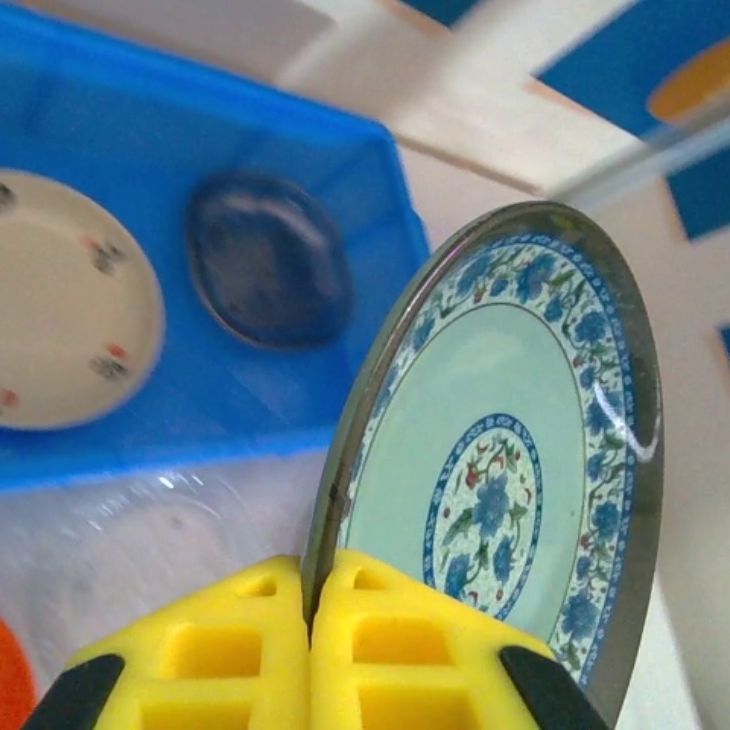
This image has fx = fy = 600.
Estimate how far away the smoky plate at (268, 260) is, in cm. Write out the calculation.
Real size ~ 14.0 cm
Opposite edges: (252, 172), (285, 348)
Size in the image = sqrt((285 - 252)**2 + (348 - 172)**2) = 179 px
Depth = focal length * real size / size in the image = 600 * 14.0 / 179 = 46.9 cm
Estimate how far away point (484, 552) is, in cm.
14.7
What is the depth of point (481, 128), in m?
0.67
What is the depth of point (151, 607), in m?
0.35
